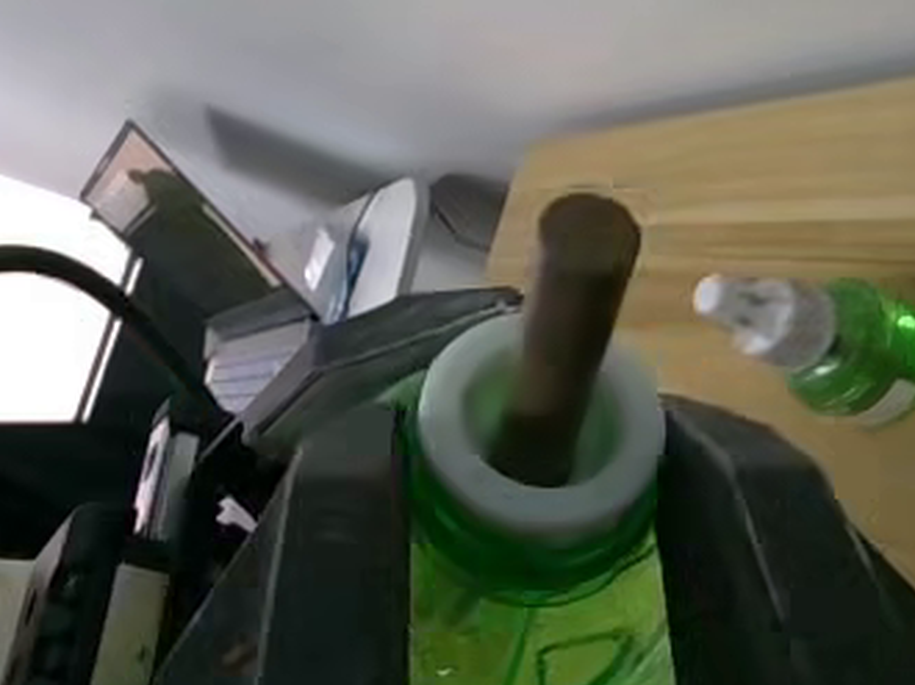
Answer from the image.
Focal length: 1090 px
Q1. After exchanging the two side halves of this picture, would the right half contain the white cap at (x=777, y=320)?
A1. No

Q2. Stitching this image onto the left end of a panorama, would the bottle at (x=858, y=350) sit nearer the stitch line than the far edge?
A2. Yes

